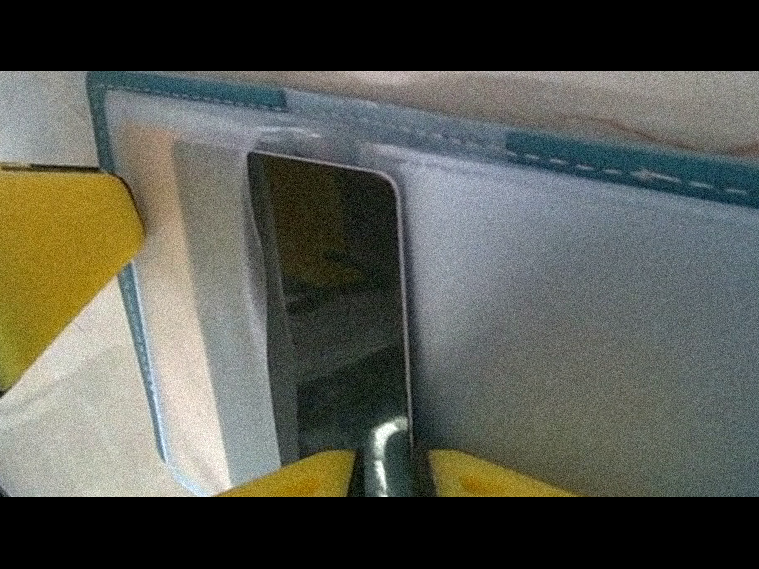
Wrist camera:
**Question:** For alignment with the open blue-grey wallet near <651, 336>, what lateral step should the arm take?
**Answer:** 3.0 centimeters to the right, approximately.

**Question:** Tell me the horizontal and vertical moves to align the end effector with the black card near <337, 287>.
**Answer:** Just 0.8 centimeters to the left and 2.0 centimeters up.

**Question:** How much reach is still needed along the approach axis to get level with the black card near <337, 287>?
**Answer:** Around 2.2 centimeters forward.

